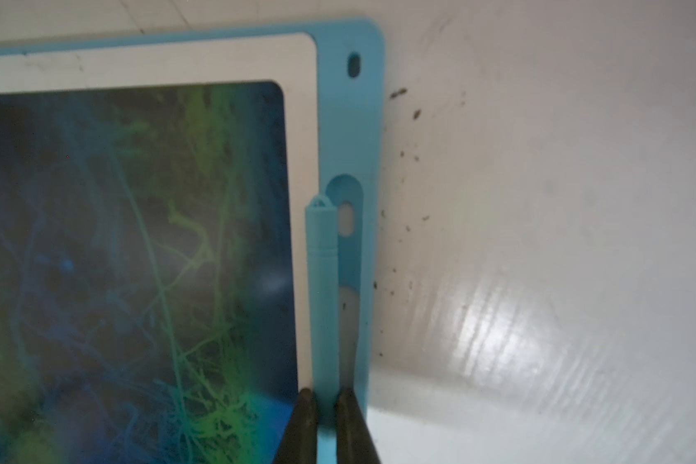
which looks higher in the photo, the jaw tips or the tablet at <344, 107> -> the tablet at <344, 107>
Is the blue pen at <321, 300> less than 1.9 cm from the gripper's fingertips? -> no
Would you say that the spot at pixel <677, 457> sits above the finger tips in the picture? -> no
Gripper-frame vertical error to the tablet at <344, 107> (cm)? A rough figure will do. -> up: 9 cm
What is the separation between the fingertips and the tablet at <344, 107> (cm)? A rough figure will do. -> 9 cm
